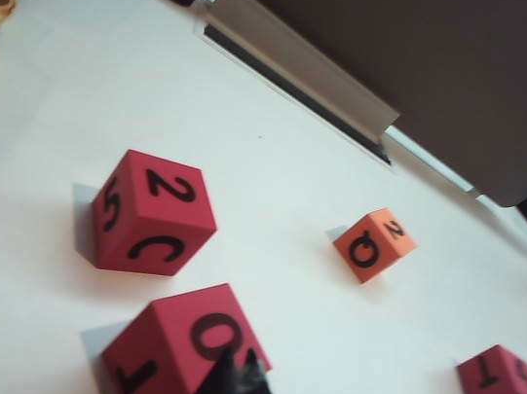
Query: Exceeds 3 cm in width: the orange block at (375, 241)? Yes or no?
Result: Yes
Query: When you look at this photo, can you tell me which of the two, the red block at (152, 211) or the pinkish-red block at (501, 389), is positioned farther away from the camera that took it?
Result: The pinkish-red block
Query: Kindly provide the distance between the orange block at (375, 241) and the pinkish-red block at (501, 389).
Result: About 17.1 cm
